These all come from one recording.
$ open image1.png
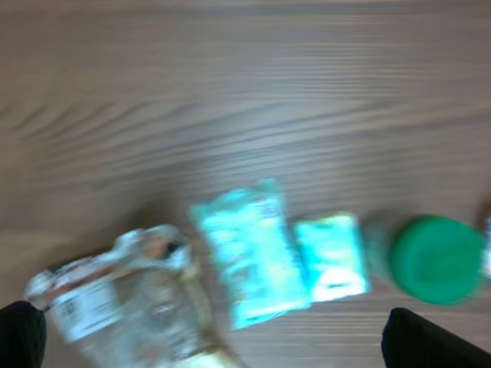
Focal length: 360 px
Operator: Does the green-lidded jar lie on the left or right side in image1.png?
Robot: right
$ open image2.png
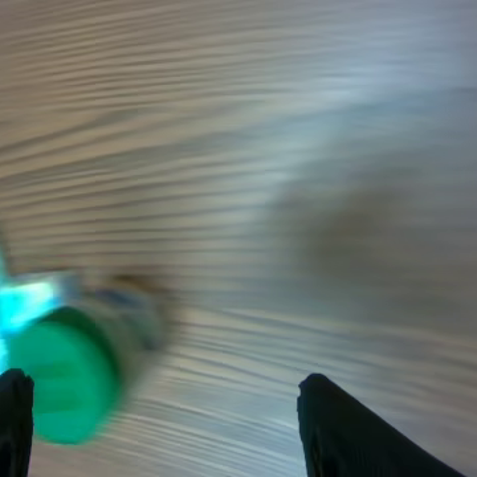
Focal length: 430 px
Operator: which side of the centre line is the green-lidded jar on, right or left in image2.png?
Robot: left
